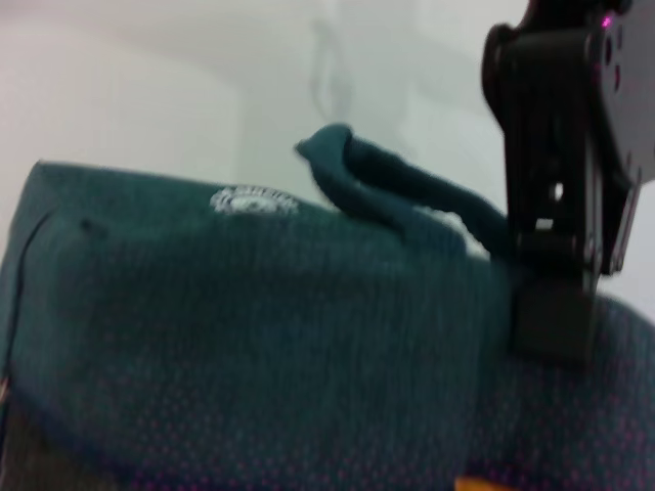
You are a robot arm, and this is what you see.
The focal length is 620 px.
**Question:** quick check: point <203, 89> or point <419, 67> closer to cam?
**Answer:** Point <203, 89>.

**Question:** quick check: point <209, 149> or point <450, 27> closer to cam?
**Answer:** Point <209, 149>.

**Question:** quick check: point <218, 74> or point <454, 54> closer to cam?
**Answer:** Point <218, 74>.

**Question:** If I drew a straight line from point <203, 89> to point <450, 27>, how long would it be? Answer in cm.
**Answer:** 20.7 cm.

**Question:** I want to know how far point <285, 116> is from the camera. Answer in cm.
**Answer:** 36.8 cm.

